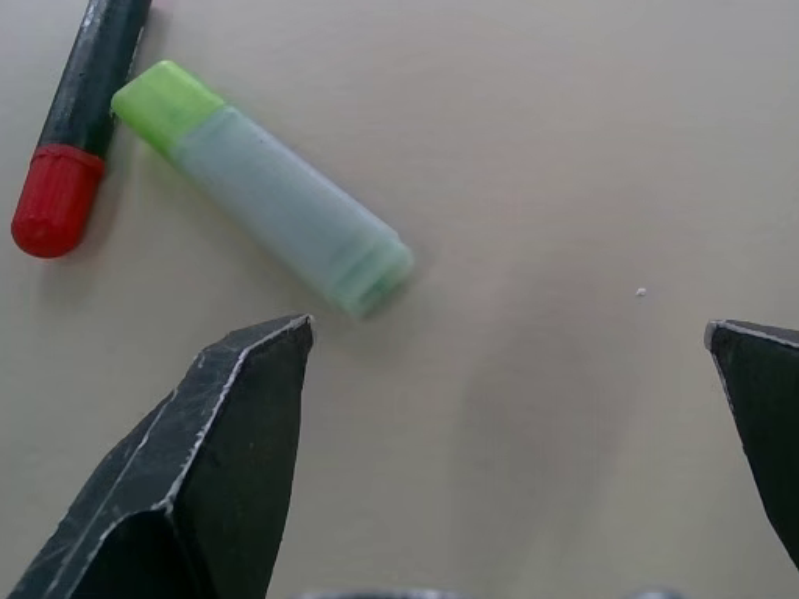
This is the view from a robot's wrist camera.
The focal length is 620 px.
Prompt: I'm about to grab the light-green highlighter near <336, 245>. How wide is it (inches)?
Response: The light-green highlighter near <336, 245>: about 0.9 in.

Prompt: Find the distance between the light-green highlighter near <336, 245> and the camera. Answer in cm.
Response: The light-green highlighter near <336, 245> sits about 15.1 cm away.

